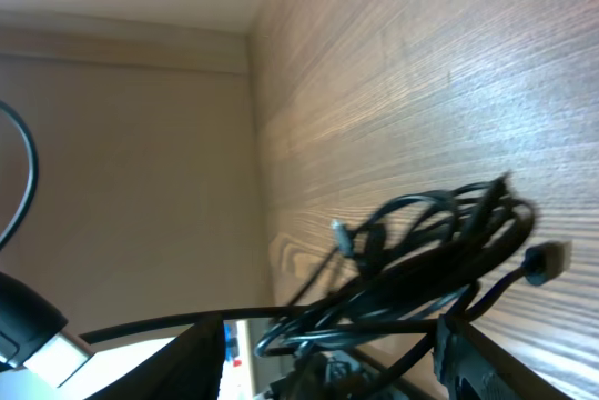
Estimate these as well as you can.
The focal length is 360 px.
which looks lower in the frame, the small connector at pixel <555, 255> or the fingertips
the fingertips
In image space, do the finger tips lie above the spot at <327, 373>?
yes
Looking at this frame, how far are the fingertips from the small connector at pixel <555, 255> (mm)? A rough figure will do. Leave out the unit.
251
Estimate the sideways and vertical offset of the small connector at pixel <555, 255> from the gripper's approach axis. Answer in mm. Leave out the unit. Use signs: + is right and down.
(170, 84)
